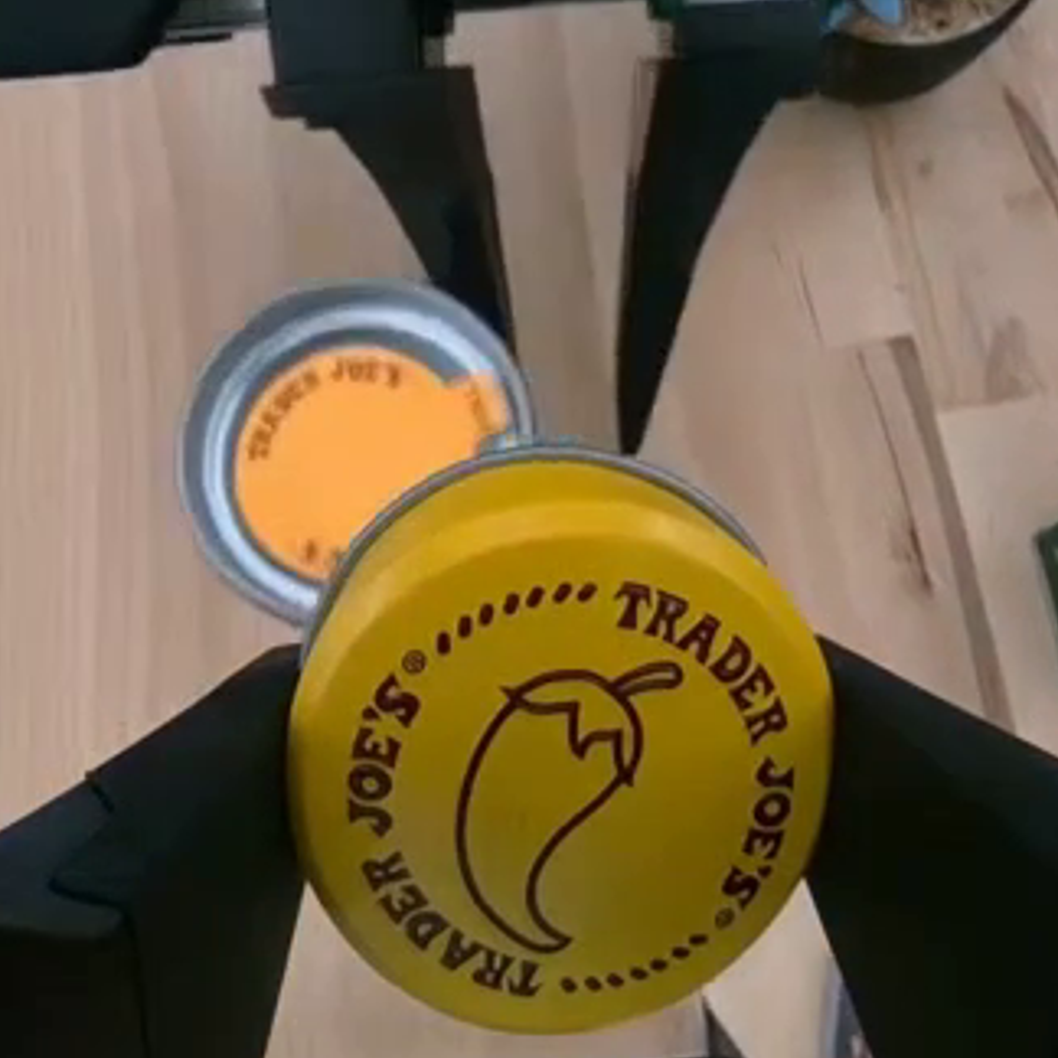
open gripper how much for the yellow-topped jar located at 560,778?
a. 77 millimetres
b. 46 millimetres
b

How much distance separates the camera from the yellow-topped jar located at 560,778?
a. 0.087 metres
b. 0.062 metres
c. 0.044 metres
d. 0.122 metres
a

